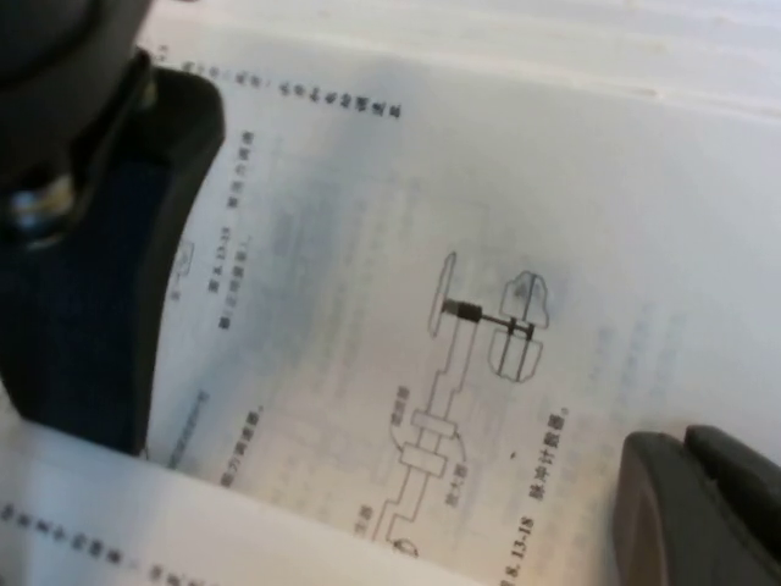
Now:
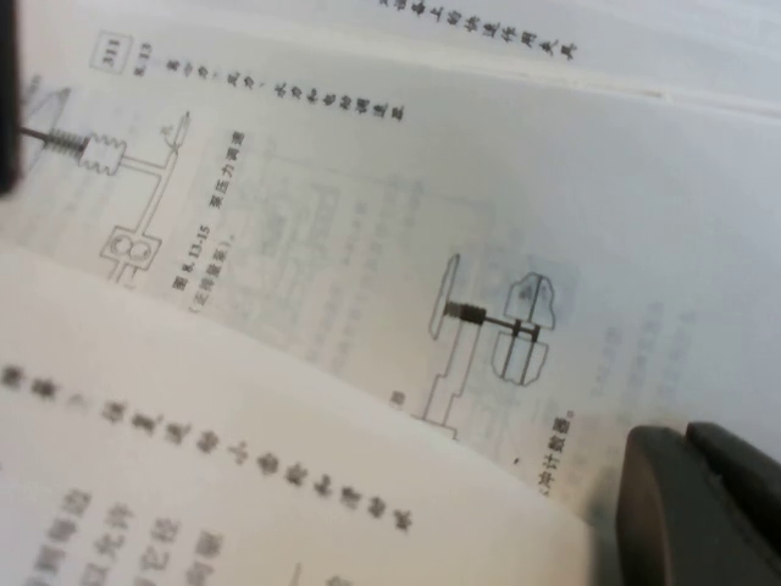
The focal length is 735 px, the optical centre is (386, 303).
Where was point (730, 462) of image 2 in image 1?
on the gripper
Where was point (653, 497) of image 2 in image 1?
on the gripper
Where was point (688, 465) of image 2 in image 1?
on the gripper
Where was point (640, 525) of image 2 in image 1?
on the gripper
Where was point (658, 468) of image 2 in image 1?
on the gripper
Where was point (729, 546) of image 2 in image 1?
on the gripper
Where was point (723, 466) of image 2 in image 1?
on the gripper
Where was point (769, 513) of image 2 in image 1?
on the gripper
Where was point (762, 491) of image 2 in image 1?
on the gripper
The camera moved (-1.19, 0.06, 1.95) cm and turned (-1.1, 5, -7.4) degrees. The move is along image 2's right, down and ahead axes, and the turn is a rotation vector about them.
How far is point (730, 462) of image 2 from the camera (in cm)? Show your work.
Match in image 1: it moves with the camera, so can't triangulate
Depth ≈ 9.8 cm
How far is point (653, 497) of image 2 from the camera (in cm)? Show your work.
Match in image 1: it moves with the camera, so can't triangulate
Depth ≈ 9.4 cm
